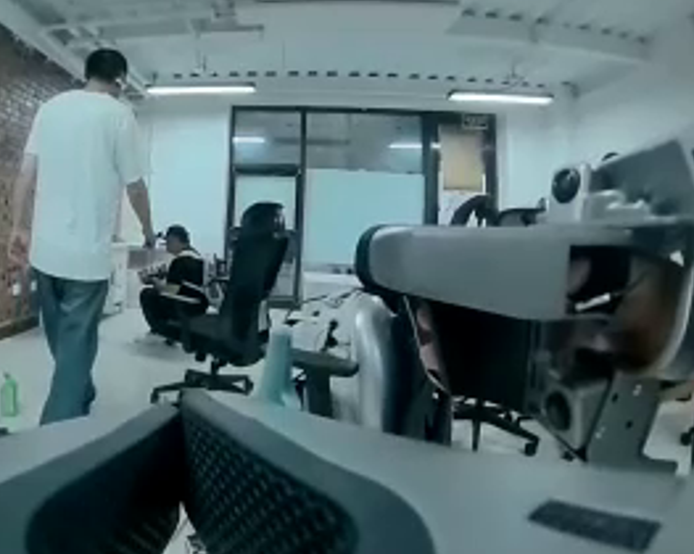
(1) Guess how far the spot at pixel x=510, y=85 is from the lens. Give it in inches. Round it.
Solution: The depth is 181 inches.
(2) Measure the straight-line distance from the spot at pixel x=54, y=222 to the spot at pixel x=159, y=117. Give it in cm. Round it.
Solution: approx 373 centimetres
